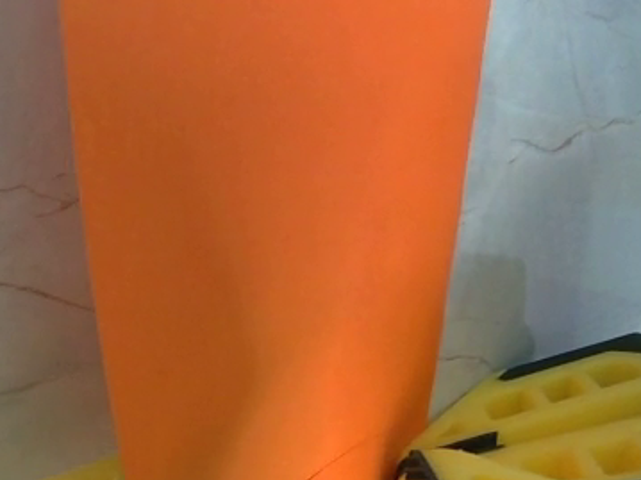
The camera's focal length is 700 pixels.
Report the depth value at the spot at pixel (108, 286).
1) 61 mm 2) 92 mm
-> 2
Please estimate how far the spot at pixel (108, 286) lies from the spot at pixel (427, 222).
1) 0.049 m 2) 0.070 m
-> 2
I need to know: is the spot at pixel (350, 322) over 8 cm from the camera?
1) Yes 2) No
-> 1
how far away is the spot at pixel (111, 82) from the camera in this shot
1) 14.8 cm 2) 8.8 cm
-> 2
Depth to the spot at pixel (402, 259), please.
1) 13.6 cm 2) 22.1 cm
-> 1
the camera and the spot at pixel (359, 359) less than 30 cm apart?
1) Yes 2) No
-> 1
